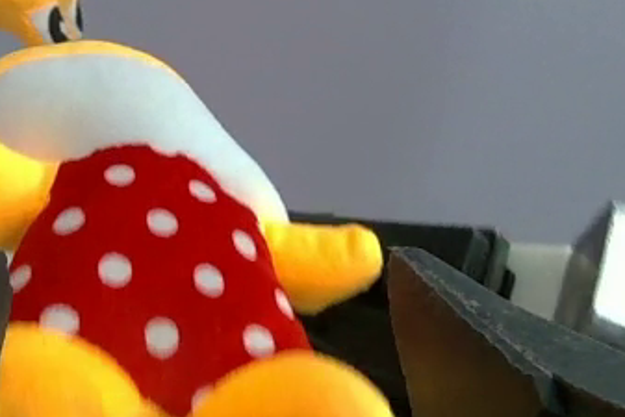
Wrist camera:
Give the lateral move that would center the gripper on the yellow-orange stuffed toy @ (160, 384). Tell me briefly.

Close to 0.8 cm left.

